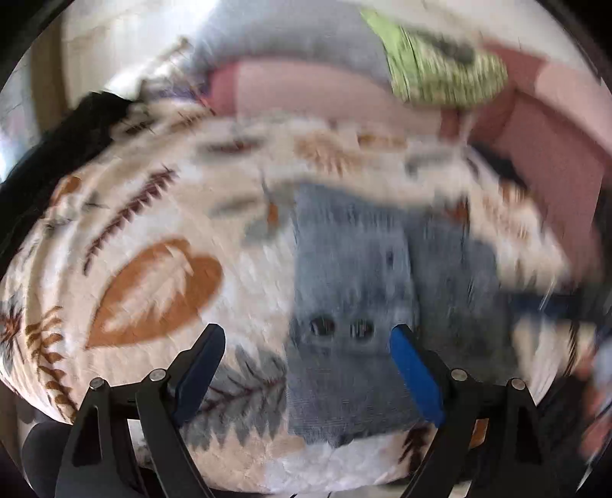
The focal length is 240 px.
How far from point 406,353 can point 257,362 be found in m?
0.112

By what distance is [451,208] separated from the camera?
0.318 metres

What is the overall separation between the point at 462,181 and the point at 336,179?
10.74 inches

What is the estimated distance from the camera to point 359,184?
32.3cm

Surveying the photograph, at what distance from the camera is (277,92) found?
51.0 centimetres

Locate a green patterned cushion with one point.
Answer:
(439, 69)

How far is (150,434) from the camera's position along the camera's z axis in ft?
0.128

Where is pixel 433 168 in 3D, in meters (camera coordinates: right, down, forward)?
(0.263, -0.192, 0.400)

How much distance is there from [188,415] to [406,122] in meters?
0.760

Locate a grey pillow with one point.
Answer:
(287, 34)

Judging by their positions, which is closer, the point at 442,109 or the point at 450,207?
the point at 450,207

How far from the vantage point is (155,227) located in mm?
233

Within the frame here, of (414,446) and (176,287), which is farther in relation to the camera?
(176,287)

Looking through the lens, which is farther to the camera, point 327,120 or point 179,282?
point 327,120

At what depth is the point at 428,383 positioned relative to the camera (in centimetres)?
6.4

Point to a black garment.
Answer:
[57,153]

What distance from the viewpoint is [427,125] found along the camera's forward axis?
1.831ft

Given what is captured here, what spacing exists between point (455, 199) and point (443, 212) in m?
0.061

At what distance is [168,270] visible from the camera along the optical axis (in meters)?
0.199

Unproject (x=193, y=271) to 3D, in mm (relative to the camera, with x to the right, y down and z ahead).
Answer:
(-104, 8, 202)
